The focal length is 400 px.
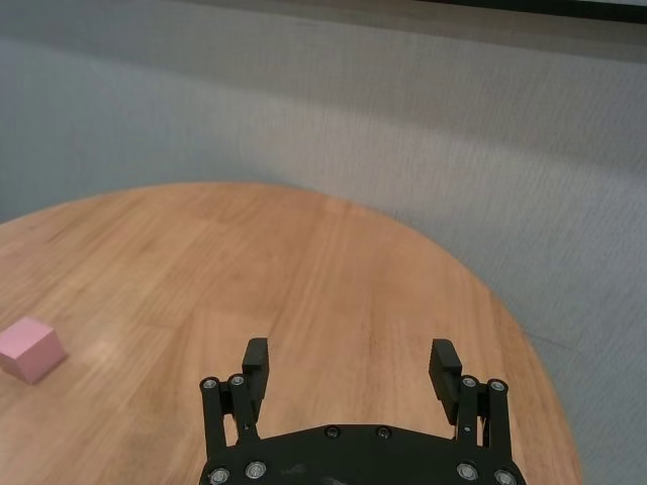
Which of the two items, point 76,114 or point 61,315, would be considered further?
point 76,114

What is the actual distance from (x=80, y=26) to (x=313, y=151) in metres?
0.411

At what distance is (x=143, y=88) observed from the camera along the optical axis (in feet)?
1.962

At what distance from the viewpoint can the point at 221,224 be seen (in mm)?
474

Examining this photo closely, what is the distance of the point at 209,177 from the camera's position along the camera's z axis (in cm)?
63.1

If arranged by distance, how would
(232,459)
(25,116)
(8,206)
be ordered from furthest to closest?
1. (8,206)
2. (25,116)
3. (232,459)

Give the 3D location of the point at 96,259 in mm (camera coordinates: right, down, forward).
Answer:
(-233, 15, 407)

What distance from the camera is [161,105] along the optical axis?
1.967 feet

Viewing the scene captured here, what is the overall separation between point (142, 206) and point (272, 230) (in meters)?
0.171

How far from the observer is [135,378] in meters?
0.297

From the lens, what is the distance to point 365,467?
100mm

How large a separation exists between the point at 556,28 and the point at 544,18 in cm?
1.4

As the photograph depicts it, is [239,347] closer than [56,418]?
No

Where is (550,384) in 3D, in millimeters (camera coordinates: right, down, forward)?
(179, 110, 312)

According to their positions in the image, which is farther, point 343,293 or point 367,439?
point 343,293

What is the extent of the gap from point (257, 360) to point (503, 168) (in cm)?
37.2

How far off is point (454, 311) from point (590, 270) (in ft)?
0.613

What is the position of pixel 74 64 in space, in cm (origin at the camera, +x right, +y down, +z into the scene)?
(-40.1, -29.1, 63.4)

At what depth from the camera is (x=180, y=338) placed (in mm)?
330

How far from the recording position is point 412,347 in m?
0.337

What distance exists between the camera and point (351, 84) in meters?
0.455

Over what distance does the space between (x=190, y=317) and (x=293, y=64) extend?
317 millimetres

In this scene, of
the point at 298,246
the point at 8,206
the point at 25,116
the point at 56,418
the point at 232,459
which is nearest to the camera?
the point at 232,459
